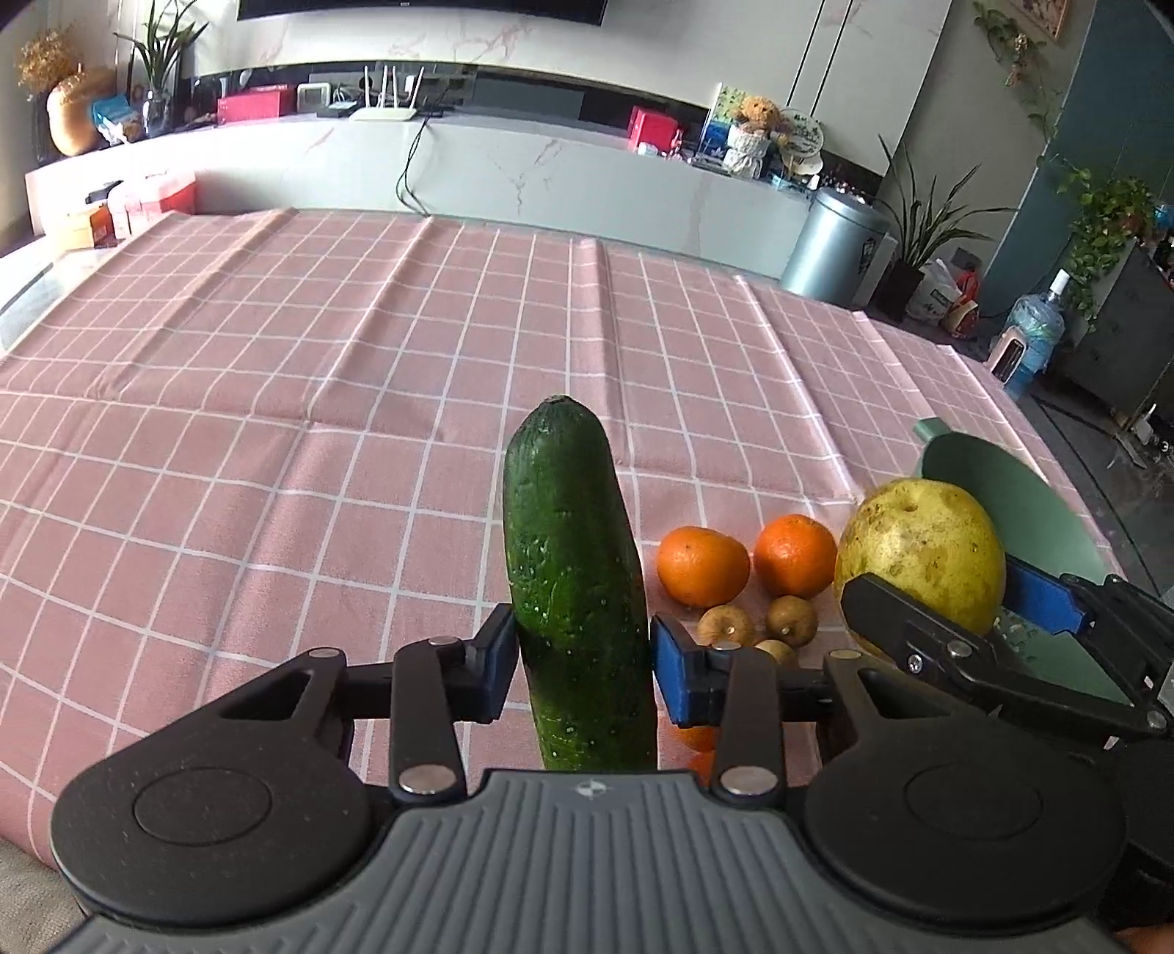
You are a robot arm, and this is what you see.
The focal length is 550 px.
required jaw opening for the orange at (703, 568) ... 44 mm
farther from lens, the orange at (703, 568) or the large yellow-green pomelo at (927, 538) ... the orange
